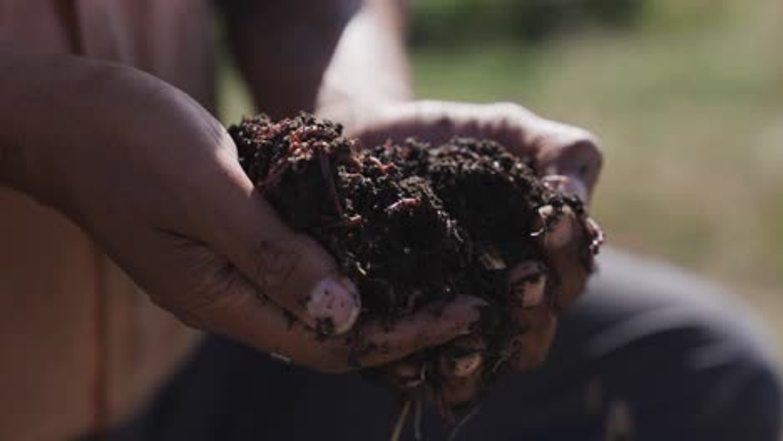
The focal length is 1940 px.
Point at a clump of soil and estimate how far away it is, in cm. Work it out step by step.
Location: (404, 214)
Endpoints: (230, 131), (588, 261)
Size in pixels = √((588 - 230)² + (261 - 131)²) = 381 px
Physical size ≈ 13.5 cm
Depth = focal length × physical size / size in pixels = 1940 × 13.5 / 381 = 68.7 cm
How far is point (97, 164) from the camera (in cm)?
65.0
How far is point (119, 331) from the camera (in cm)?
81.7
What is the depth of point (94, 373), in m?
0.81
